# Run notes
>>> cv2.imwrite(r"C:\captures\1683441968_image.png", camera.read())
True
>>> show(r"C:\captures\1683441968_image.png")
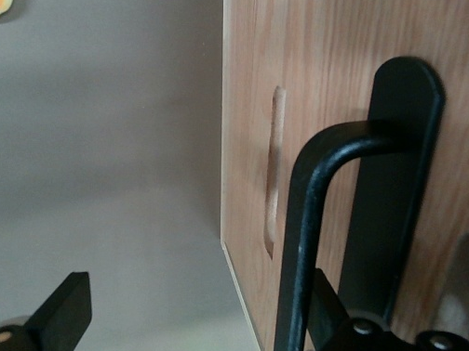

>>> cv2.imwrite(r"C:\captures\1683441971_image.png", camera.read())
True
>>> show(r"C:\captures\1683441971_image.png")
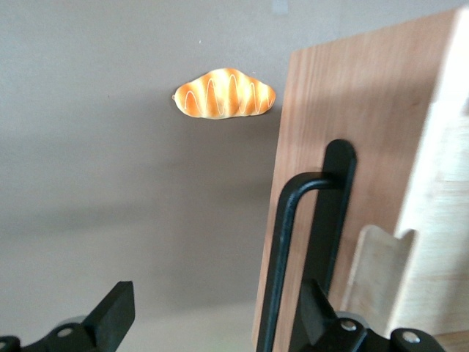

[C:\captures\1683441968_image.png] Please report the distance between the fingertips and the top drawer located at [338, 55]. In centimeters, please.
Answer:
10.9 cm
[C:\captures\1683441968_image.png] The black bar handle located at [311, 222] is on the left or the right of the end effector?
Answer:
right
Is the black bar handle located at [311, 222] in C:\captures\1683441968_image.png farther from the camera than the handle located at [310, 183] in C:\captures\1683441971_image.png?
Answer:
nope
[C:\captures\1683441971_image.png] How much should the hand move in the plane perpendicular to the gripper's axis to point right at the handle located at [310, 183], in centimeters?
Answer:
right 5.4 cm and up 5.0 cm
